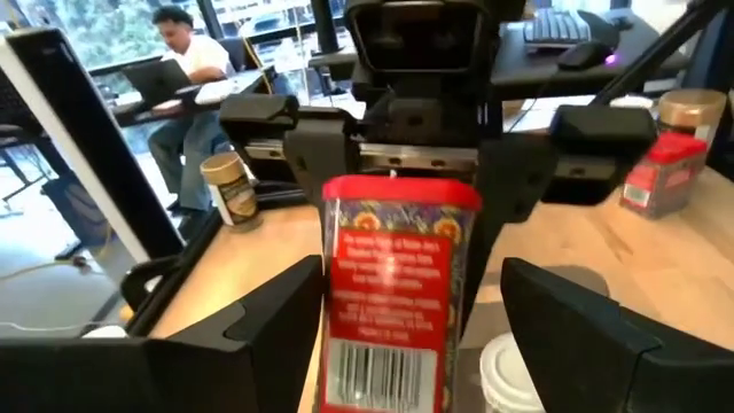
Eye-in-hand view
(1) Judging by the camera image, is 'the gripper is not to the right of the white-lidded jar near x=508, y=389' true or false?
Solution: True
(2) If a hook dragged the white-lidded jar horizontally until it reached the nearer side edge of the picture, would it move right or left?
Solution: Right
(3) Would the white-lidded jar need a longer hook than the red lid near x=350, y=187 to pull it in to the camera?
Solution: Yes
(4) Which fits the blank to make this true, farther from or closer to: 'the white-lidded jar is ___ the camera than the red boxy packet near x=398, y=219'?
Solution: Farther from
